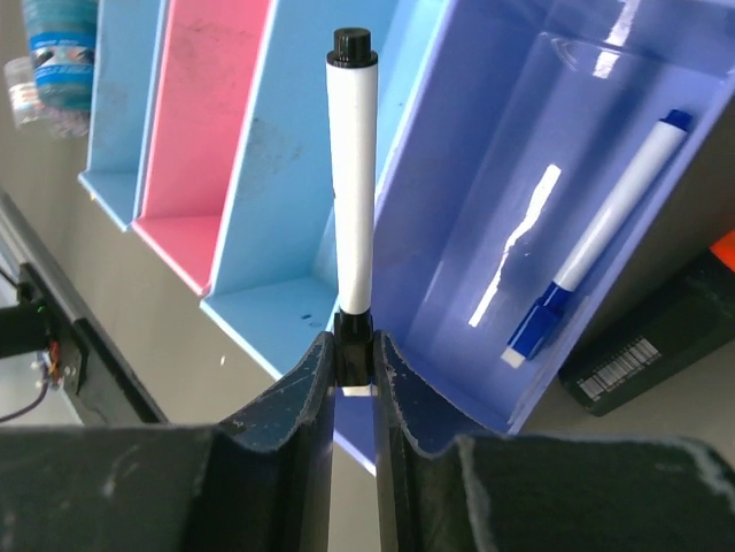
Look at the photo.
Say which is more distant from the camera: point 179,354 or point 308,91. Answer in a sentence. Comparing point 179,354 with point 308,91, the object at greater depth is point 179,354.
What's the camera depth reading for point 548,159 in inches? Roughly is fine. Answer in a sentence. From the viewpoint of this photo, point 548,159 is 7 inches away.
Please tell me the depth of point 649,155 as seen from the camera. Report lengths in inches. Roughly is fine. Answer in a sentence. The camera is separated from point 649,155 by 6 inches.
Work out how far point 12,378 is from the camera's viewpoint. Report lengths in inches. Roughly is fine. Answer in a sentence. The distance between the camera and point 12,378 comes out to 28 inches.
Report the depth value at point 666,140. Report lengths in inches. Roughly is fine. Answer in a sentence. Measured from the camera, point 666,140 is 6 inches away.
Compute the depth of point 105,200 in camera coordinates. Report lengths in inches. Roughly is fine. Answer in a sentence. By my estimate, point 105,200 is 11 inches from the camera.
